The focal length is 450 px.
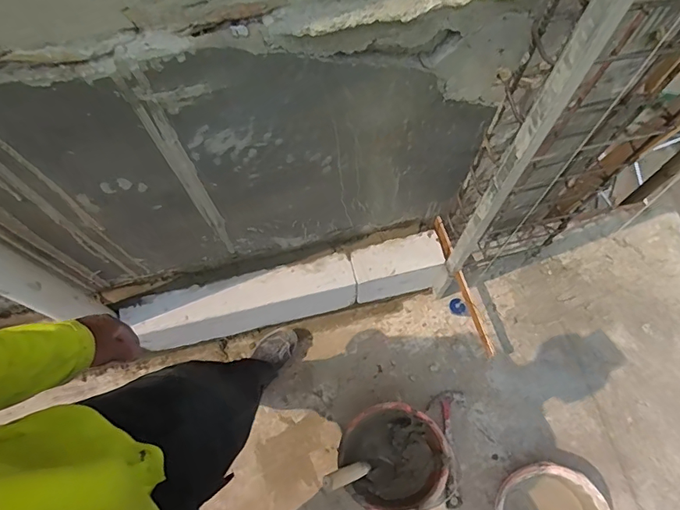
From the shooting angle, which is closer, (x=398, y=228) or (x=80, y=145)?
(x=80, y=145)

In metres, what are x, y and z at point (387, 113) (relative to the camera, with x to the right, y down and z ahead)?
(0.083, -0.246, 0.786)

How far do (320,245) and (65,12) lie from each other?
799 mm

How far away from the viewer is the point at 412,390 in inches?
51.52

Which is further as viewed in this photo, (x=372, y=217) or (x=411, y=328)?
(x=411, y=328)

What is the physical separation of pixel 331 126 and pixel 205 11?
0.279m

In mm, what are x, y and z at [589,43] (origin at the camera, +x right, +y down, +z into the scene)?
(278, -236, 506)

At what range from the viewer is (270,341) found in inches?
51.15

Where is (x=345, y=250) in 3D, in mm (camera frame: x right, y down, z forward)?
(16, -12, 1240)

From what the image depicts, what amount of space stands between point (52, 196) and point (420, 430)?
0.964 meters

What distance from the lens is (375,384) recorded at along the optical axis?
4.313 ft

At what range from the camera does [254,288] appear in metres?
1.207

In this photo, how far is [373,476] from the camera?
1.157 m

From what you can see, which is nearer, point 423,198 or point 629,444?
point 423,198

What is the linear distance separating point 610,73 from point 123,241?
3.500ft

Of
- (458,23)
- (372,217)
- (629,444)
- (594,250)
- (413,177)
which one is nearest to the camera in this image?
(458,23)

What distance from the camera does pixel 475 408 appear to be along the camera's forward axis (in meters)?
1.289

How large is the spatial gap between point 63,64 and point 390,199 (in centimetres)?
70.1

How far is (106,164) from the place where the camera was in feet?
2.466

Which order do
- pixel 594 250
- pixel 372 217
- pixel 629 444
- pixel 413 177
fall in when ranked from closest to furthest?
pixel 413 177 < pixel 372 217 < pixel 629 444 < pixel 594 250

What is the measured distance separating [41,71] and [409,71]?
20.13 inches

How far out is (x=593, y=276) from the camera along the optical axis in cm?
147.3

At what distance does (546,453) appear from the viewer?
1236 millimetres
